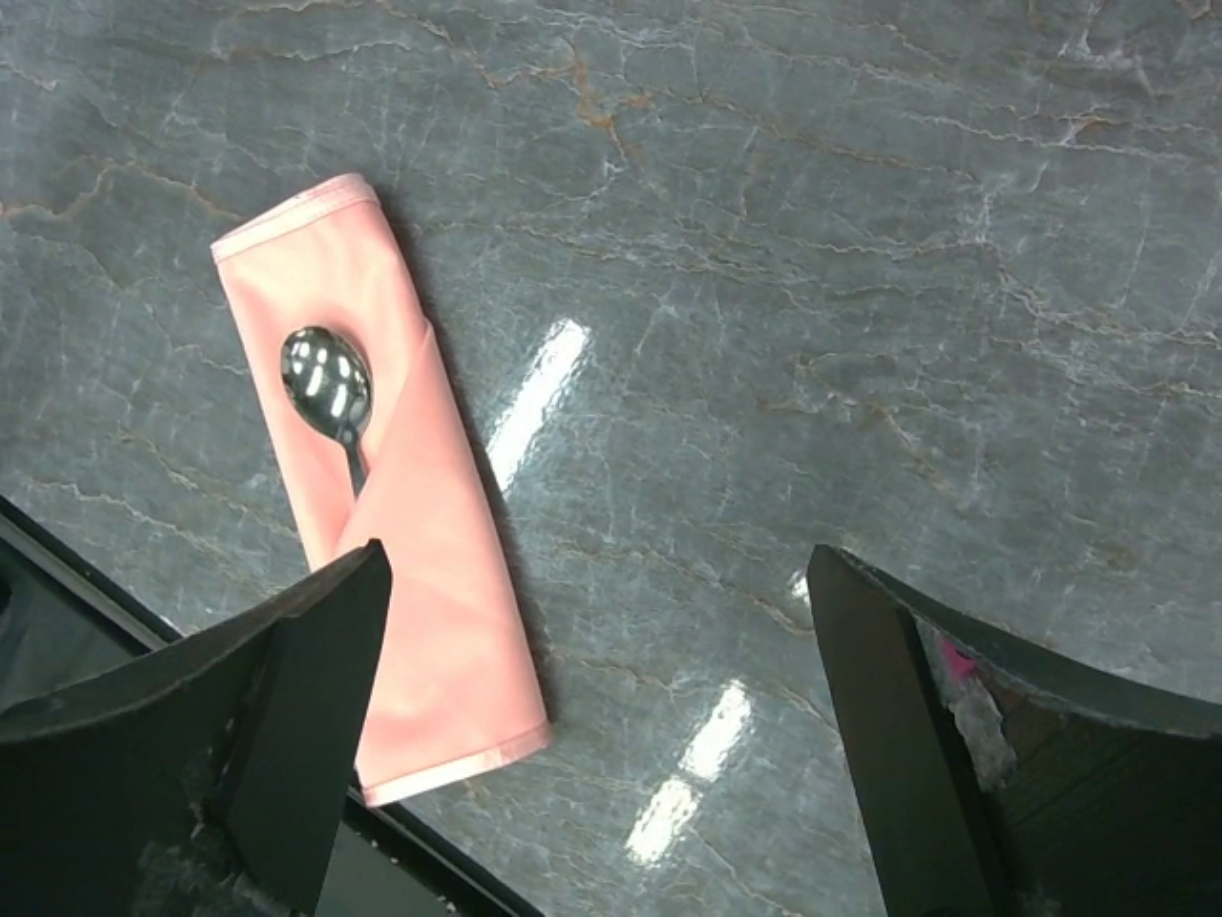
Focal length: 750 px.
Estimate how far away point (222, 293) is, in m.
0.341
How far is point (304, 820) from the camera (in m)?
0.108
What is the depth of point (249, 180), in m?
0.336
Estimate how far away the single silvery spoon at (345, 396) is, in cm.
31.2
